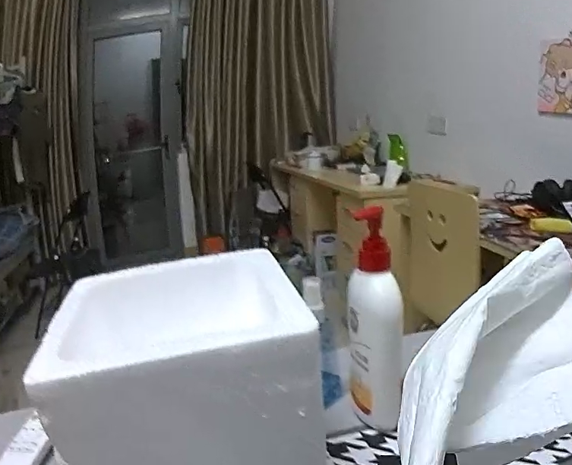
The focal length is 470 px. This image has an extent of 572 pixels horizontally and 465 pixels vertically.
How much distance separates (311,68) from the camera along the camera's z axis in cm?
379.6

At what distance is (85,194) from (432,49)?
2.12 meters

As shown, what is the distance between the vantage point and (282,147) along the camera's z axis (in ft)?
12.76

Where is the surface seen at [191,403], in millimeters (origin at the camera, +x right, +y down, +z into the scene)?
(-55, 89, 242)

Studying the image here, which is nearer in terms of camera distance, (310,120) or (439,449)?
(439,449)

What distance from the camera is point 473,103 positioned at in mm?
2014

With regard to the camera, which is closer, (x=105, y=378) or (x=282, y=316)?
(x=105, y=378)

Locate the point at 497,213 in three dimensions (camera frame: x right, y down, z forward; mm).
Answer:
(639, -78, 1337)

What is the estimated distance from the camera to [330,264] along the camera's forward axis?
2.74 m

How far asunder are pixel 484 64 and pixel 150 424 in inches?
82.62

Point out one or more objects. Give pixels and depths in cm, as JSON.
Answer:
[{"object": "white foam box", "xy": [176, 396], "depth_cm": 23.9}, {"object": "white paper tissue", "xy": [510, 349], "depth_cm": 12.3}, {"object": "white pump bottle", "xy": [375, 327], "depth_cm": 37.3}, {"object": "remote", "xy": [20, 457], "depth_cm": 36.7}]

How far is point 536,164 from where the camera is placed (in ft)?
5.33

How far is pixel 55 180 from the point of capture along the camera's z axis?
11.325ft

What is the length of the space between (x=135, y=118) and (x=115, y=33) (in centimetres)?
78.9

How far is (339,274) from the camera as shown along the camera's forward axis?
2.38m

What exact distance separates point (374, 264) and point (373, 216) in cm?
4.0

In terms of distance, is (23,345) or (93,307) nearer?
(93,307)

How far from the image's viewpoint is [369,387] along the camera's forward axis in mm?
388
